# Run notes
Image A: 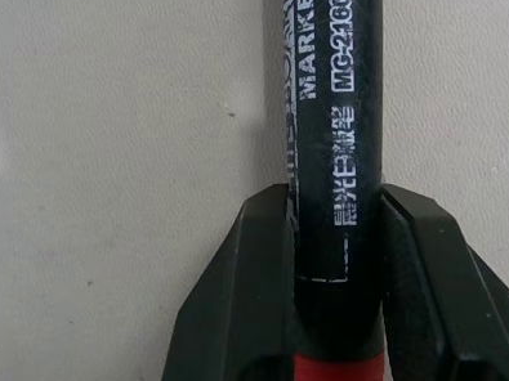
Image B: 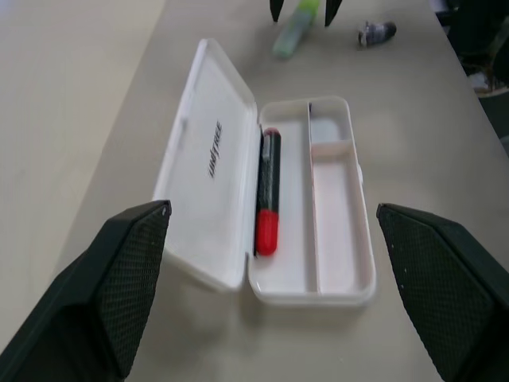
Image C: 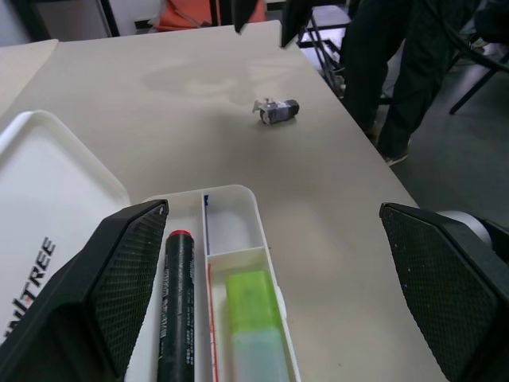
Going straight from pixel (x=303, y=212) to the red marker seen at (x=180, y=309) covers 112 millimetres.
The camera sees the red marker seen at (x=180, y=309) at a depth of 181 millimetres.
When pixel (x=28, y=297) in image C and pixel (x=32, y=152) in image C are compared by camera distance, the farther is pixel (x=32, y=152) in image C.
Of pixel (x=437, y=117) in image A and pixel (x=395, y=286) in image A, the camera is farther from pixel (x=437, y=117) in image A.
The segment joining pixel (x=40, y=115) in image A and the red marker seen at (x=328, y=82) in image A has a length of 63 millimetres.
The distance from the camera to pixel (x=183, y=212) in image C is 244 millimetres.
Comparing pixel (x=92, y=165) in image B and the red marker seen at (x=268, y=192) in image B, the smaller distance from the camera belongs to the red marker seen at (x=268, y=192) in image B.
